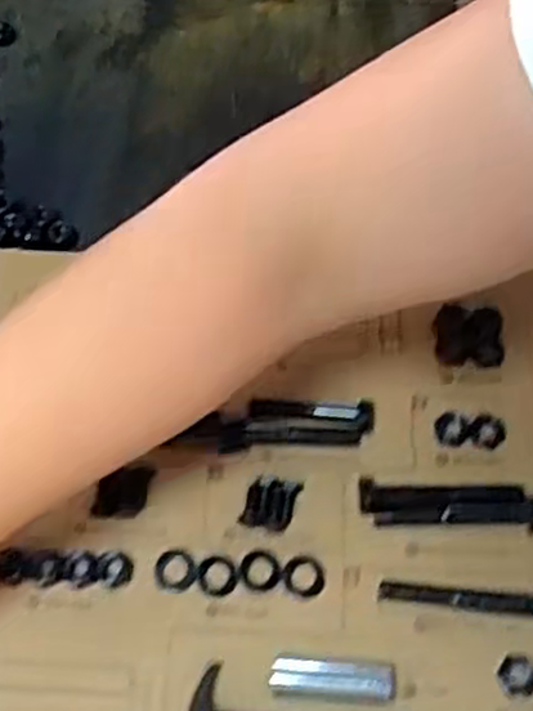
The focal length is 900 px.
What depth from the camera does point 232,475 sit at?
1.463ft

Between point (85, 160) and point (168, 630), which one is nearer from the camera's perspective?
point (168, 630)

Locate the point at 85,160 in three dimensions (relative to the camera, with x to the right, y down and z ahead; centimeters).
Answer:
(-11.4, -12.3, 55.8)

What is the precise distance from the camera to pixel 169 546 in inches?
17.19

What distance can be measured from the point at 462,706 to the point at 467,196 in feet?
0.737

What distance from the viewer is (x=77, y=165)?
0.555 m

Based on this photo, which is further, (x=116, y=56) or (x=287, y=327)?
(x=116, y=56)

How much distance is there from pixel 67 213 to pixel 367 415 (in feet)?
0.733

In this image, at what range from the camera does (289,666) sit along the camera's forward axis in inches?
15.83

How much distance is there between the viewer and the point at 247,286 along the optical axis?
321 mm

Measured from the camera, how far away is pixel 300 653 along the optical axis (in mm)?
411

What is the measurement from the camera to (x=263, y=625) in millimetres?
419

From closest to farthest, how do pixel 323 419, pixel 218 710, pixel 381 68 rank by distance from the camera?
pixel 381 68, pixel 218 710, pixel 323 419

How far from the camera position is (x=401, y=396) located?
460 millimetres

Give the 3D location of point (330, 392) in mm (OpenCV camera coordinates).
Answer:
(32, 18, 460)

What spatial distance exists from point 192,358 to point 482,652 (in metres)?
0.191

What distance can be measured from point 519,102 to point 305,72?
31.8 cm

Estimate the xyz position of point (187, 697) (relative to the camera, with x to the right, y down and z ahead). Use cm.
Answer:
(-3.5, 14.8, 40.7)

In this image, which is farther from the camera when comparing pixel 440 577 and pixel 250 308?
pixel 440 577

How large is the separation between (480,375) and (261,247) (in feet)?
0.625

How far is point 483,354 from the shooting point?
464mm

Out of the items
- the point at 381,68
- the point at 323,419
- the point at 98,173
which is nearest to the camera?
the point at 381,68
